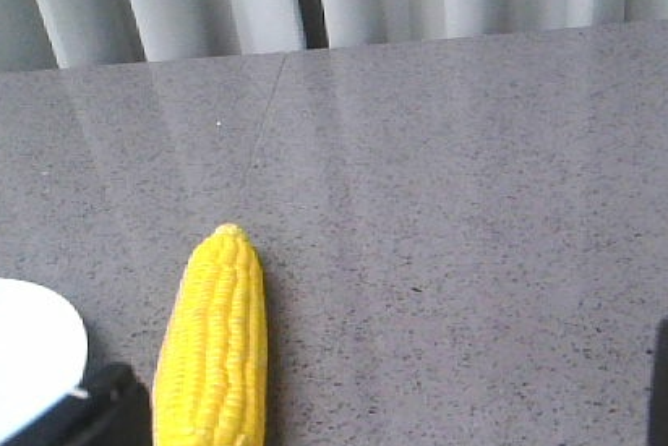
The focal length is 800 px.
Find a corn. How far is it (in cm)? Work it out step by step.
Location: (209, 380)
Edges: (158, 363), (265, 366)
Span in pixels = √((265 − 158)² + (366 − 363)²) = 107 px
Physical span ≈ 4.7 cm
Depth = focal length × physical span ÷ span in pixels = 800 × 4.7 ÷ 107 = 35.1 cm
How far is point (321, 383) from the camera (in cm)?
39.4
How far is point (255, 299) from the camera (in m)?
0.40
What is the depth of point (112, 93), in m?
0.71
